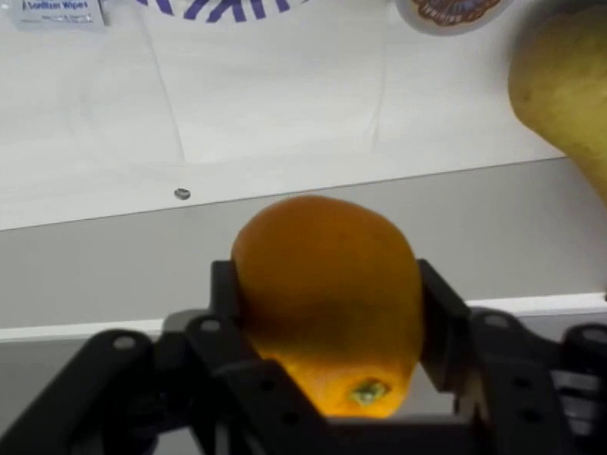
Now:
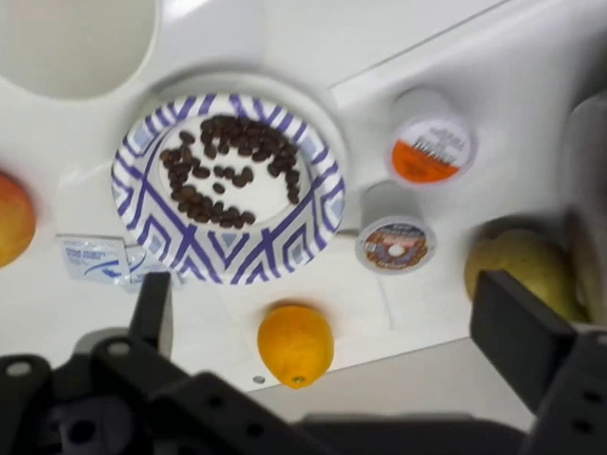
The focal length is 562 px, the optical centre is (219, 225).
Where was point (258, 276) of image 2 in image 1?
[229, 10]
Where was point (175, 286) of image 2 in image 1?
[92, 26]
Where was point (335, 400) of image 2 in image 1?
hidden
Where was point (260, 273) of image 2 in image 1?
[234, 6]
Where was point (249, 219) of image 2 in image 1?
out of view
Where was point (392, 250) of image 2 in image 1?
out of view
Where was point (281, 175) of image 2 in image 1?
out of view
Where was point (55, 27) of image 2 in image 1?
out of view
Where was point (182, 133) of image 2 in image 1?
out of view
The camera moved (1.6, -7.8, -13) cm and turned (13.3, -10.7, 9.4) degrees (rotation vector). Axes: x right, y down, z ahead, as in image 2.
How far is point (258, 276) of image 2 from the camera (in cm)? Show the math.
In image 1: (229, 10)
Lens distortion: small
With the camera's turn undone = (229, 10) rotated by (-13.3, 10.7, -9.4) degrees = (308, 140)
Parallax in y = 140 - 276 = -136 px
Pixels from centre = 140 - 225 = -85 px
Depth = (focal length · move down - pixels from centre · move ahead) / parallax = (562 · (-7.8) - (-85) · (-13)) / (-136) = (-4383.6 - 1105) / (-136) = -5488.6 / (-136) = 40.4 cm
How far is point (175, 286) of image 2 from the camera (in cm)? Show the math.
In image 1: (92, 26)
Lens distortion: small
With the camera's turn undone = (92, 26) rotated by (-13.3, 10.7, -9.4) degrees = (184, 180)
Parallax in y = 180 - 286 = -106 px
Pixels from centre = 180 - 225 = -45 px
Depth = (focal length · move down - pixels from centre · move ahead) / parallax = (562 · (-7.8) - (-45) · (-13)) / (-106) = (-4383.6 - 585) / (-106) = -4968.6 / (-106) = 46.9 cm
